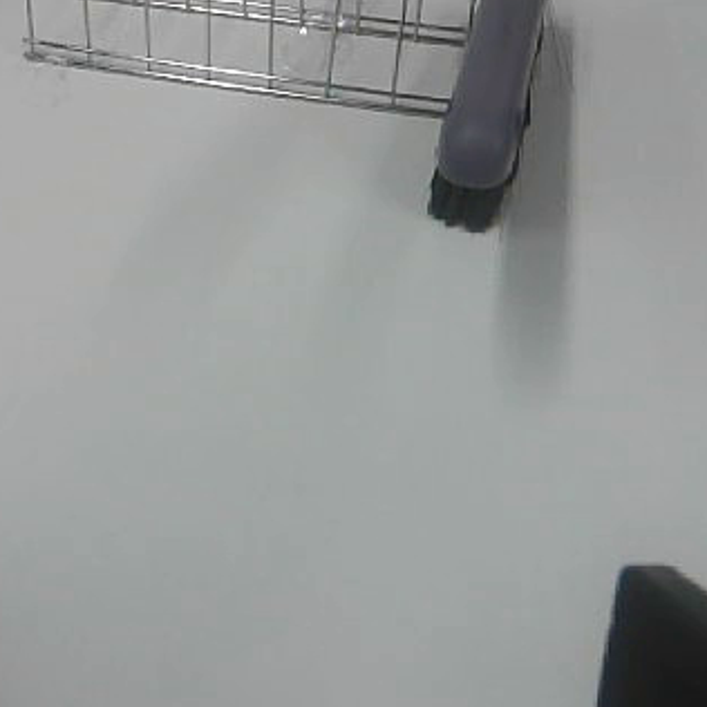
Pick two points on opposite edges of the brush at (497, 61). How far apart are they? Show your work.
True size ≈ 3.2 cm
Endpoints: (463, 54), (531, 69)
Size in pixels = √((531 − 463)² + (69 − 54)²) = 70 px
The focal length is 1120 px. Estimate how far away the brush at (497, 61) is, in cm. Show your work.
Depth = focal length × true size / size in pixels = 1120 × 3.2 / 70 = 51.2 cm
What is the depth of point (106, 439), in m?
0.458
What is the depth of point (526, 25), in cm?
53.9
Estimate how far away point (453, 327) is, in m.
0.509
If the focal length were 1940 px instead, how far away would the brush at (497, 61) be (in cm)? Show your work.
Depth = focal length × true size / size in pixels = 1940 × 3.2 / 70 = 88.7 cm
